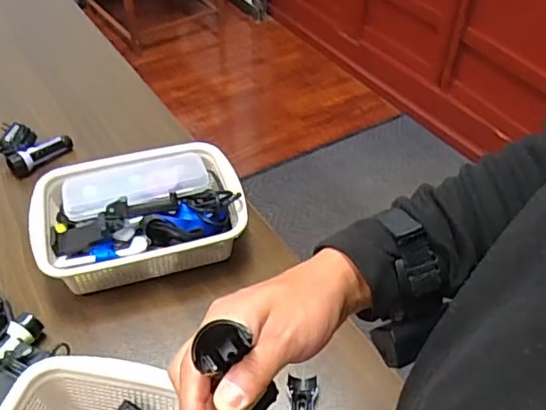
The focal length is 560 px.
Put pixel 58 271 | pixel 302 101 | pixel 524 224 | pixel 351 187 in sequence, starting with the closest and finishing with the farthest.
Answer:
pixel 524 224 → pixel 58 271 → pixel 351 187 → pixel 302 101

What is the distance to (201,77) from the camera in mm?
2283

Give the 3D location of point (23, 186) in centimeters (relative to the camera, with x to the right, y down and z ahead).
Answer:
(-38.3, -2.8, 85.3)

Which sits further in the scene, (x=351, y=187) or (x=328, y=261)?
(x=351, y=187)

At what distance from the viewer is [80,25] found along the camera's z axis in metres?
1.13

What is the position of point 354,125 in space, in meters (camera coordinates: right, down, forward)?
(0.303, -0.293, 2.055)

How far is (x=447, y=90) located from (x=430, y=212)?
167.3 centimetres

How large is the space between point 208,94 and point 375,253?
192.3cm

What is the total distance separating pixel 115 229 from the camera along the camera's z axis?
2.292ft

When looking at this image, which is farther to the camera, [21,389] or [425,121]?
[425,121]

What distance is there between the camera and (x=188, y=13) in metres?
2.60

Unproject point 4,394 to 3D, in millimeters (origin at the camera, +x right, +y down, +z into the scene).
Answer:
(-273, 193, 565)

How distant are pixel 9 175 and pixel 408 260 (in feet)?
2.31

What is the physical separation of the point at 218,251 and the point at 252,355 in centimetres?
40.7

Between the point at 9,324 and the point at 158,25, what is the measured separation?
81.88 inches

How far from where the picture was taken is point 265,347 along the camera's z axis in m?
0.32

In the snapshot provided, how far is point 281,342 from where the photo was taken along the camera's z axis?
1.056ft

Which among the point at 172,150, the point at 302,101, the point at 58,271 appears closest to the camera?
the point at 58,271

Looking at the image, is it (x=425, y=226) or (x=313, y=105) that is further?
(x=313, y=105)

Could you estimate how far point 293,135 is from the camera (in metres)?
2.01

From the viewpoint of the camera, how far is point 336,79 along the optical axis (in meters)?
2.21

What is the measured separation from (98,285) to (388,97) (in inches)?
65.42

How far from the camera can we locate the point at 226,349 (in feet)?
1.04
